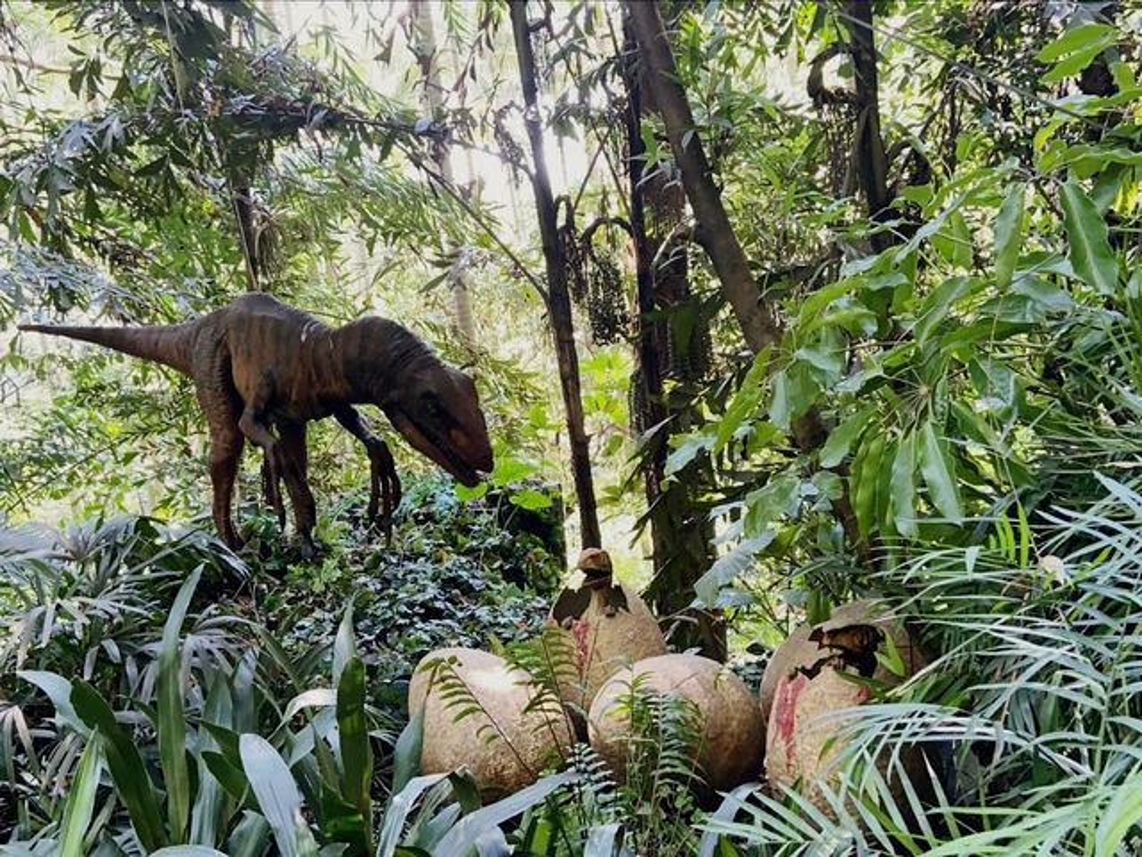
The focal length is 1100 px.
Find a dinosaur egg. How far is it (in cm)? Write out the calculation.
Position in the image: (832, 690)
Edges: (800, 790), (868, 604)
Size in the image = sqrt((868 - 800)**2 + (790 - 604)**2) = 198 px
Physical size ~ 66.2 cm
Depth = focal length * physical size / size in the image = 1100 * 66.2 / 198 = 367.8 cm
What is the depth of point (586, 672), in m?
4.282
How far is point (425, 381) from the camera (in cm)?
453.6
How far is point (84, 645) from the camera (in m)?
4.795
